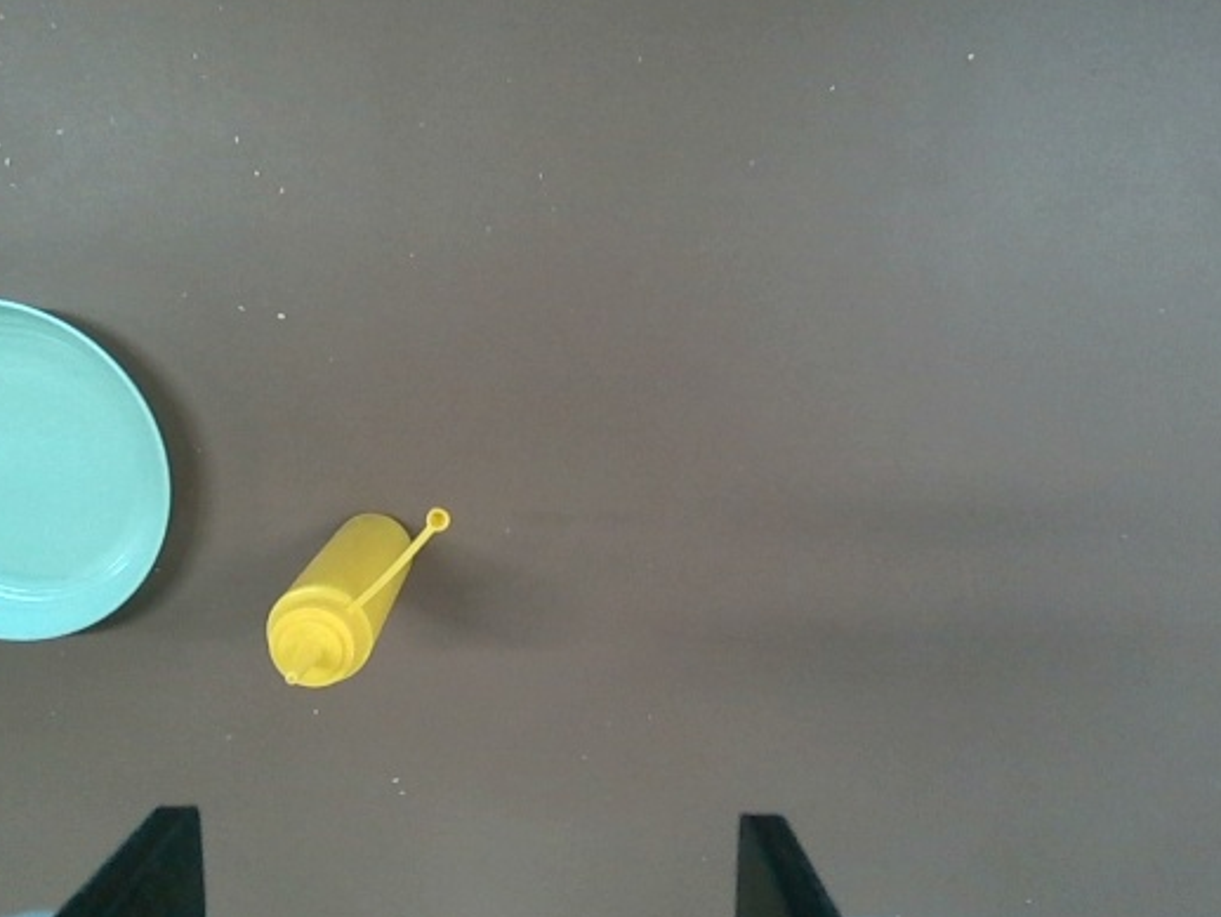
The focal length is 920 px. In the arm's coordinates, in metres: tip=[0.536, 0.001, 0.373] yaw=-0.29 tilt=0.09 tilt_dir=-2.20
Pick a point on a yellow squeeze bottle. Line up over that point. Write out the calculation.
Yellow squeeze bottle: pixel (326, 625)
Going straight down, the gripper lands at: (533, 473)
Gap right in the picture ≈ -0.085 m
Gap up in the picture ≈ -0.040 m
Picture right, in the arm's axes = (cos(yaw), sin(yaw)) = (cos(-0.29), sin(-0.29)) = (0.958, -0.286)
Picture up, in the arm's axes = (-sin(yaw), cos(yaw)) = (0.286, 0.958)
Move = gap right × picture right + gap up × picture up = -0.085 × (0.958, -0.286) + (-0.040) × (0.286, 0.958) = (-0.093, -0.014) m
New position = tip + move = (0.536, 0.001) + (-0.093, -0.014) = (0.443, -0.013) m
Length of the move = √((-0.093)² + (-0.014)²) = 0.094 m
Lined up to begin with (within 0.02 m)? 0.094 ≥ 0.02, so no
